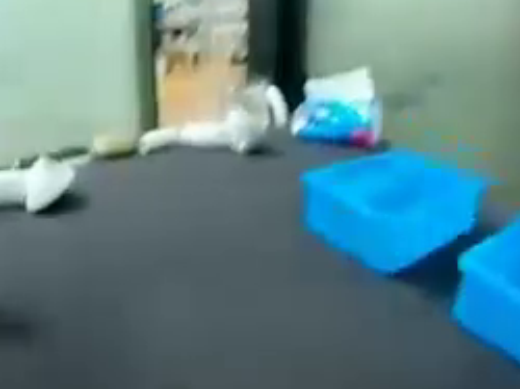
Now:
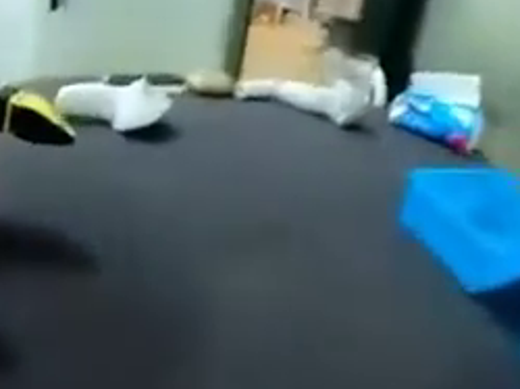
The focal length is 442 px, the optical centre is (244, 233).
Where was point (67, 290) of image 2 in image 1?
[5, 361]
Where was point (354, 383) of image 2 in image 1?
[278, 387]
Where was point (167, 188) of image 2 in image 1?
[83, 251]
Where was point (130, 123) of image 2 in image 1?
[41, 201]
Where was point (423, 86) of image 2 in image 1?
[318, 93]
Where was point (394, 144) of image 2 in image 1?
[300, 157]
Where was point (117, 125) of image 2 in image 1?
[30, 206]
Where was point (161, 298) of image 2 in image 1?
[87, 351]
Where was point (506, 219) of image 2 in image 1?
[420, 195]
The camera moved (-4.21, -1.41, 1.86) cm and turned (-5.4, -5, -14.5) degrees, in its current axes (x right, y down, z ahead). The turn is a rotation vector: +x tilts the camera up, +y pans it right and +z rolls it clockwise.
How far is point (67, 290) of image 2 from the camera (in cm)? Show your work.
Match in image 1: (5, 361)
Lens distortion: too large to triangulate
Depth ≈ 26.0 cm
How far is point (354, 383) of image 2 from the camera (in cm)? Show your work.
Match in image 1: (278, 387)
Lens distortion: too large to triangulate
Depth ≈ 24.0 cm
